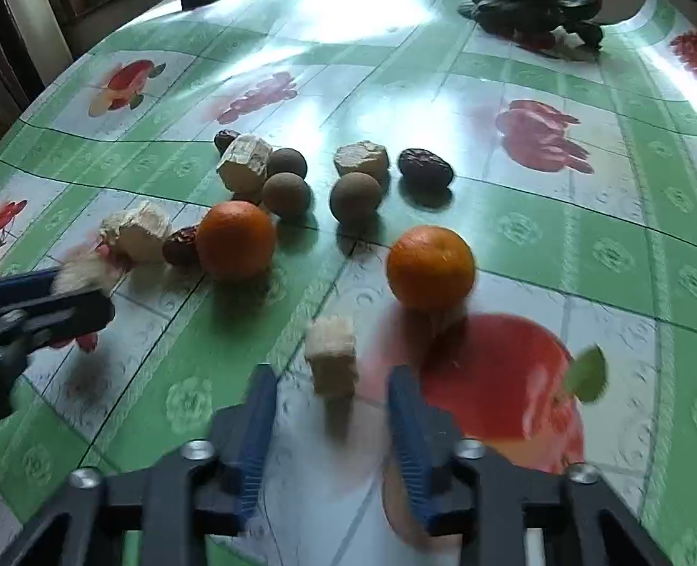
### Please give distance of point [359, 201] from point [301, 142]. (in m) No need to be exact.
0.09

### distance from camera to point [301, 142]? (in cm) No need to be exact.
23

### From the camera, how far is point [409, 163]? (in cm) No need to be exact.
18

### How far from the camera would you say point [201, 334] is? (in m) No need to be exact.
0.15

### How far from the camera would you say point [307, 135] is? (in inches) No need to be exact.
9

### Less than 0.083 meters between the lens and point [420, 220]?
No.

